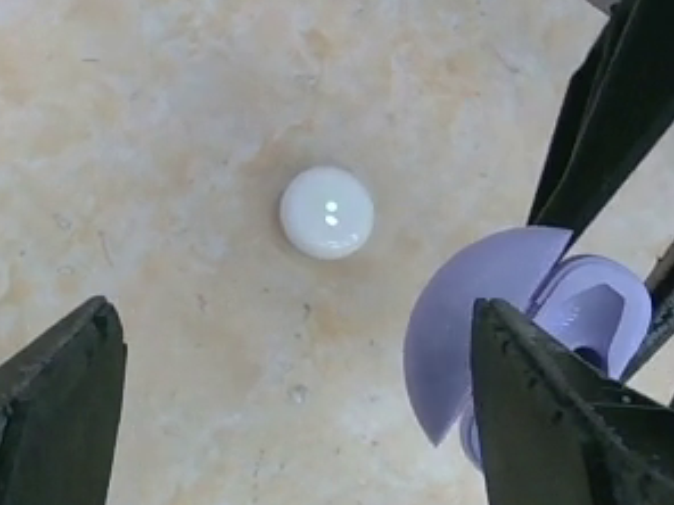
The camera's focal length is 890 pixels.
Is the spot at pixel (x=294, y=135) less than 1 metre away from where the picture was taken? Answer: Yep.
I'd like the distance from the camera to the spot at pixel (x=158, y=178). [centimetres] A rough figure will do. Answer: 46 centimetres.
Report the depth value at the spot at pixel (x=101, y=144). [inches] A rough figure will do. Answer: 18 inches.
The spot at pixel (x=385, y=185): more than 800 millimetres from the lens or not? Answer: Nope.
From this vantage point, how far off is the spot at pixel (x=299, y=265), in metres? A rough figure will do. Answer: 0.47 metres.
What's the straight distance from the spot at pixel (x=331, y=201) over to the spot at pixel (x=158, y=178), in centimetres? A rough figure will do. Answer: 9 centimetres.
